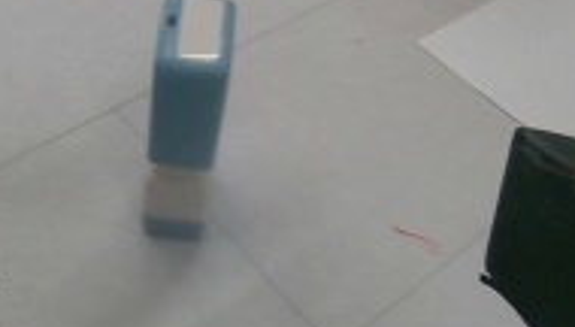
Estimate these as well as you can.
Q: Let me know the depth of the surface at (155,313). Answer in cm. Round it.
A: roughly 15 cm
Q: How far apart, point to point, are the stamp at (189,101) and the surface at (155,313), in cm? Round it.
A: roughly 5 cm
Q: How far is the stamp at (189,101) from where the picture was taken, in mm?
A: roughly 126 mm
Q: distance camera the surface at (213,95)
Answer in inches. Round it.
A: roughly 5 in
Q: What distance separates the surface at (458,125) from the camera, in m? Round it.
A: roughly 0.21 m
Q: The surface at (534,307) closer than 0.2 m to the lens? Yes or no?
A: yes
